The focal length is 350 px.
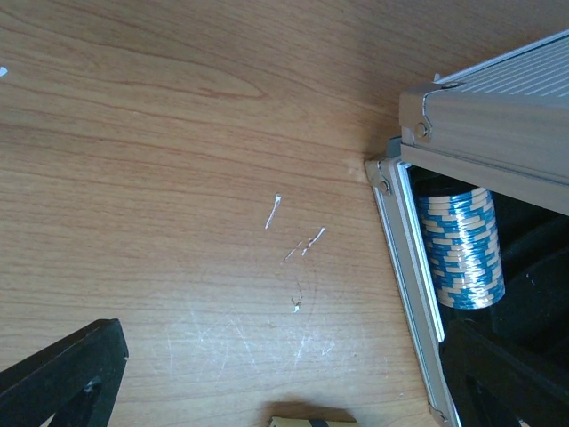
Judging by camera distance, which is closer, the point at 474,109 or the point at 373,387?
the point at 474,109

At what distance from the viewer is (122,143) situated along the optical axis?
0.154 metres

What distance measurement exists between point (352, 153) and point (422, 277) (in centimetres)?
7.7

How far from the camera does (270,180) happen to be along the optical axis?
7.09 inches

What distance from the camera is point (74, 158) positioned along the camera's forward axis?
15.0 cm

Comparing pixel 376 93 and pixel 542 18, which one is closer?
pixel 376 93

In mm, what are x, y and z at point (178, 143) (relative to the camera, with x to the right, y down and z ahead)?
(-48, -33, 162)

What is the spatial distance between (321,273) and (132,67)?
14.1cm

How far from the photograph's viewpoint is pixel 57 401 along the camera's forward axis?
0.069 metres

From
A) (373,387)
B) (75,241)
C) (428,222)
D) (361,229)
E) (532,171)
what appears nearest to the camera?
(532,171)

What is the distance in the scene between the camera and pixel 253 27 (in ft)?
0.531

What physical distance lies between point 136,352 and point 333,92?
168mm

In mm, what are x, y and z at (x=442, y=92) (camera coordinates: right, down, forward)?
(63, -48, 135)

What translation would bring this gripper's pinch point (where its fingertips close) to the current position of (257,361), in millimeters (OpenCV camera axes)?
(-14, 50, 104)

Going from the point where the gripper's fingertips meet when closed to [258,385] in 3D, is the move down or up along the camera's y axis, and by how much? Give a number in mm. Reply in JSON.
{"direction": "down", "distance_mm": 65}

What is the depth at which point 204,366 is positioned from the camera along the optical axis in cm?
18.9

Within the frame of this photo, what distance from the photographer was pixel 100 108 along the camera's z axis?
0.489ft

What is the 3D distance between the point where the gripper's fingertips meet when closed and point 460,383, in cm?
4.5

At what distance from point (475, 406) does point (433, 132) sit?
98mm

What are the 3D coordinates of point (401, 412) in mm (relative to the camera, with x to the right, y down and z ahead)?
(86, 140, 245)

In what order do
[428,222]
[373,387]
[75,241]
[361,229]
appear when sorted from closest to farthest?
[75,241]
[428,222]
[361,229]
[373,387]

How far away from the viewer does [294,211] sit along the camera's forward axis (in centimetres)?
18.8

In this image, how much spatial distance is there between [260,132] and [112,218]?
8.1cm

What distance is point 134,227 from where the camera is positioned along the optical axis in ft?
0.536

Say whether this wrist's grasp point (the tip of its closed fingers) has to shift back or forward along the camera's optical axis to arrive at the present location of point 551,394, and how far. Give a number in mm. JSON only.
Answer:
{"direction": "back", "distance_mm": 38}

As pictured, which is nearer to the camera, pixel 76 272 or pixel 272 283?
pixel 76 272

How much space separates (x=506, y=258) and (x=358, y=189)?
12.7cm
